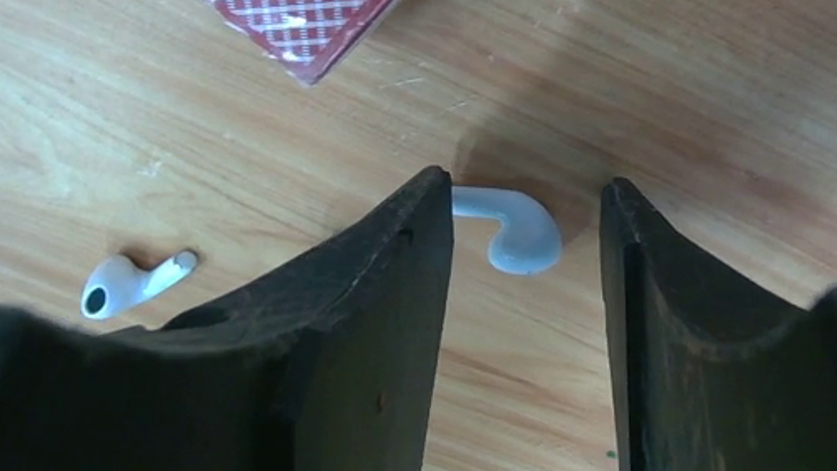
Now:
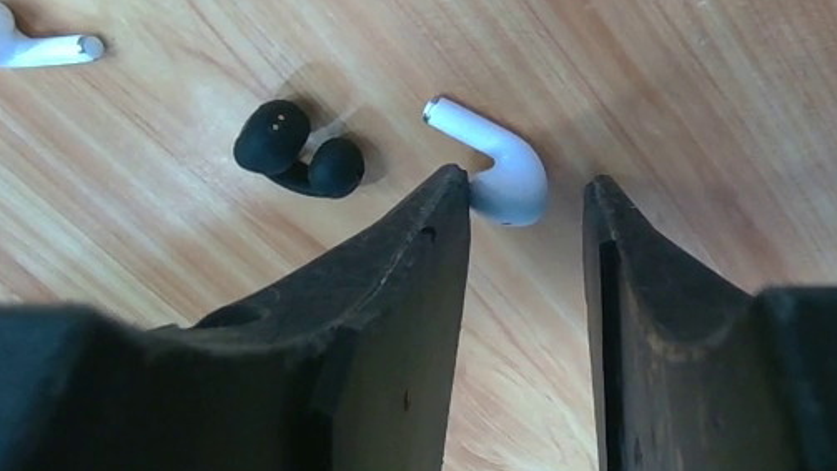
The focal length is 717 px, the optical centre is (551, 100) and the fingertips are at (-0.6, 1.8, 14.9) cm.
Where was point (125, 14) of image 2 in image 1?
[194, 225]
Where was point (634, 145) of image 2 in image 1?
[608, 154]
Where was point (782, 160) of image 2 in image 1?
[743, 106]
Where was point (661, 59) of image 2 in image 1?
[577, 69]
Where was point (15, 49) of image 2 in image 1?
[140, 285]
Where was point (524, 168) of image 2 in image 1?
[528, 216]
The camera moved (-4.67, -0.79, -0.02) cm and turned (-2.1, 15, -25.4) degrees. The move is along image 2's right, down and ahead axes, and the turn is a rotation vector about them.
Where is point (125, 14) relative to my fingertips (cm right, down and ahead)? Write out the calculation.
Same point in image 1: (194, 225)
Lens distortion: small
Without the rotation = (194, 225) rotated by (2.1, -15, 25.4) degrees = (-95, -23)
Shift in x = -95 - 125 = -220 px
Pixels from centre = -95 - 551 = -646 px
Depth = (focal length * move right - pixels from centre * move ahead) / shift = (717 * (-4.67) - (-646) * (-0.02)) / (-220) = (-3348.39 - 12.92) / (-220) = -3361.31 / (-220) = 15.3 cm
Right of the camera = (x - centre x) * depth / focal length = (125 - 551) * 15.3 / 717 = -9.1 cm
Down from the camera = (y - centre y) * depth / focal length = (14 - 100) * 15.3 / 717 = -1.8 cm
From the fingertips = (right, down, depth) - fingertips = (-9.1, -1.8, 15.3) - (-0.6, 1.8, 14.9) = (-8.5, -3.6, 0.4) cm
Would the fingertips close on that exact spot? no
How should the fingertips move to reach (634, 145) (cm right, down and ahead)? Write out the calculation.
Same point in image 1: (608, 154)
Lens distortion: small
Without the rotation = (608, 154) rotated by (2.1, -15, 25.4) degrees = (401, 107)
Shift in x = 401 - 634 = -233 px
Pixels from centre = 401 - 551 = -150 px
Depth = (focal length * move right - pixels from centre * move ahead) / shift = (717 * (-4.67) - (-150) * (-0.02)) / (-233) = (-3348.39 - 3) / (-233) = -3351.39 / (-233) = 14.4 cm
Right of the camera = (x - centre x) * depth / focal length = (634 - 551) * 14.4 / 717 = 1.7 cm
Down from the camera = (y - centre y) * depth / focal length = (145 - 100) * 14.4 / 717 = 0.9 cm
From the fingertips = (right, down, depth) - fingertips = (1.7, 0.9, 14.4) - (-0.6, 1.8, 14.9) = (2.3, -0.9, -0.5) cm
Would the fingertips close on that exact spot? maybe
